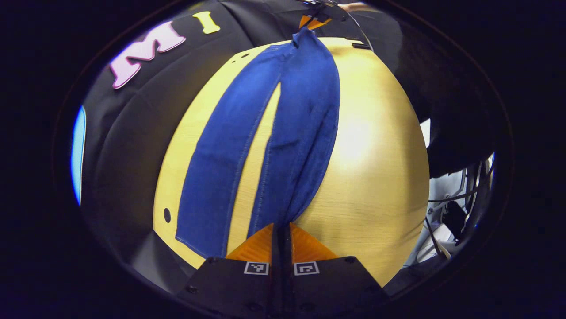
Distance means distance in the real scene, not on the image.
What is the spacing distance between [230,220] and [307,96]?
0.336m

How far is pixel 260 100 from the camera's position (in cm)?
32.7

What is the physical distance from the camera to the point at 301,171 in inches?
8.83

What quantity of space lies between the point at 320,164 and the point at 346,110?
14.5cm

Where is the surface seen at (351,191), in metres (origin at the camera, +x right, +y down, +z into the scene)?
(0.109, 0.053, 0.199)

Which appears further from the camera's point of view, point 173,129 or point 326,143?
point 173,129

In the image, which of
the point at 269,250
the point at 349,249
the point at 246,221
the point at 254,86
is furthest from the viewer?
the point at 254,86

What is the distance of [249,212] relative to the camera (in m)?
0.237

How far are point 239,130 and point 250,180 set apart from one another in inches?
5.41

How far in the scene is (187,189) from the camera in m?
0.301

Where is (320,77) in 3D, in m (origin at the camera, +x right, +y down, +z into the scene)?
(0.098, -0.246, 0.295)

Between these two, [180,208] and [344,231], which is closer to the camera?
[344,231]

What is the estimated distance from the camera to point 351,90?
0.263 m

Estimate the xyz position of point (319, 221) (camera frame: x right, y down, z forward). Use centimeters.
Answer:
(5.7, 10.6, 19.9)

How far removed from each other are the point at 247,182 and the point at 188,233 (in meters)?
0.235

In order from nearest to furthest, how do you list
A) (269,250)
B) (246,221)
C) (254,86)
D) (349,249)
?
1. (269,250)
2. (349,249)
3. (246,221)
4. (254,86)

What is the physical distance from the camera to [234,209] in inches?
9.77

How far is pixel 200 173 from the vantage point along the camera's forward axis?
0.304 meters

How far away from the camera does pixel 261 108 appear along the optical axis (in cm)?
31.4

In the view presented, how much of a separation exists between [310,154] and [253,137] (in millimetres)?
133

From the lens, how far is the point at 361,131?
225mm

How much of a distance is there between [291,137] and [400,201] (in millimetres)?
236
